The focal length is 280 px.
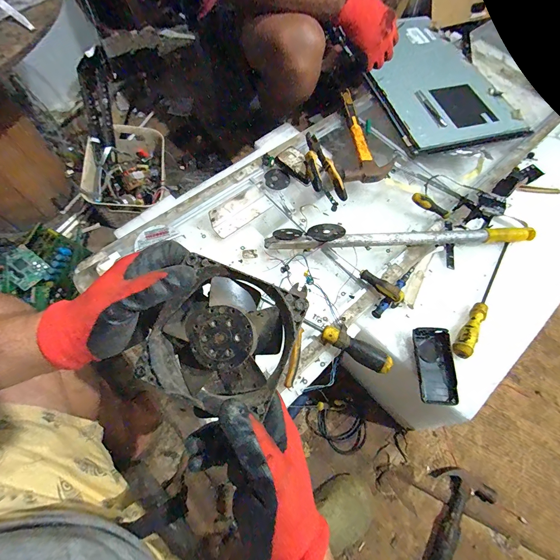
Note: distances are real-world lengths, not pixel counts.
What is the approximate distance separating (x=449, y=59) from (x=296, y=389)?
101.1 cm

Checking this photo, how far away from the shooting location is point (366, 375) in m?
0.699

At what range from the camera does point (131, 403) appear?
1.856 ft

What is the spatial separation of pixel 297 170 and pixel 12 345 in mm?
534

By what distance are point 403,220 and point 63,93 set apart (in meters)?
1.314

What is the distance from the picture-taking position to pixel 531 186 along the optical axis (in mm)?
652

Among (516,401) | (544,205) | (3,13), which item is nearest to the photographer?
(3,13)

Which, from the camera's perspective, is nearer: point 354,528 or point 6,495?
point 6,495

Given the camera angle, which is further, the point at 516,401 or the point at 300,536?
the point at 516,401

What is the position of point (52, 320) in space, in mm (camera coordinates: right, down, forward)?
(-193, 34, 240)

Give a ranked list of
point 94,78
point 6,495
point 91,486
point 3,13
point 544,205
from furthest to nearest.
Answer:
1. point 94,78
2. point 544,205
3. point 3,13
4. point 91,486
5. point 6,495

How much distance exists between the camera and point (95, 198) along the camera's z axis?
74.7 centimetres

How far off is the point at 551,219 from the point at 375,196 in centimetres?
37.3

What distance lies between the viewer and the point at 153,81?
1111 millimetres

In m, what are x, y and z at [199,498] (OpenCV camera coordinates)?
(-0.172, 0.465, 0.599)

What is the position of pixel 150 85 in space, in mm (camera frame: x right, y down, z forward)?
(-512, -772, 1118)

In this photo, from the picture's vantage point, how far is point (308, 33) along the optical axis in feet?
1.865

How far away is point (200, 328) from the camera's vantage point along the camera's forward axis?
245 mm

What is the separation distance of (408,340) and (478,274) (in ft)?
0.681

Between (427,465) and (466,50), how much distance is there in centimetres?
117.9

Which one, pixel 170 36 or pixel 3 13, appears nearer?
pixel 3 13

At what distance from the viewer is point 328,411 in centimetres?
69.5

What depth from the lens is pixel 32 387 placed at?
327 millimetres
